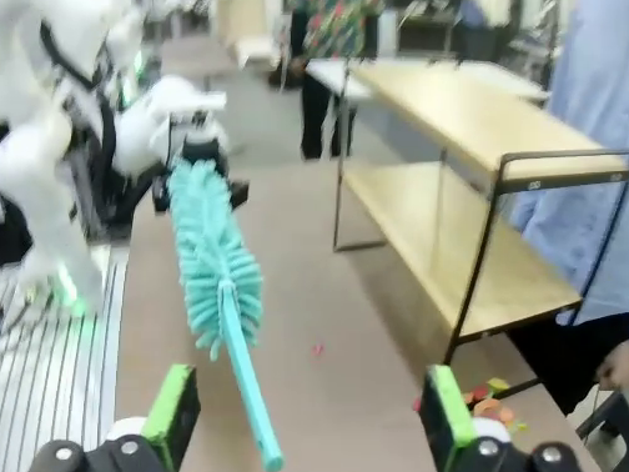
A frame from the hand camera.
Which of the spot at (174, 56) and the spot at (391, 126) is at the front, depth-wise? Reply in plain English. The spot at (174, 56) is the nearer one.
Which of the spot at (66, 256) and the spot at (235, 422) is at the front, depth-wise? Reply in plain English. The spot at (235, 422) is the nearer one.
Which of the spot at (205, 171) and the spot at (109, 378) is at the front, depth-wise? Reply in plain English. The spot at (205, 171) is the nearer one.
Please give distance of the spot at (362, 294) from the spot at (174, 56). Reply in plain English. Looks like 244.2 cm.
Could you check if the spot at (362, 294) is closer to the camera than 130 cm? yes
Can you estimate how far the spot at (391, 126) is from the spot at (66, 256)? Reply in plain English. I get 306.2 cm.
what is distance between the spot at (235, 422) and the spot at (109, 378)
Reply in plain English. About 34.9 cm.
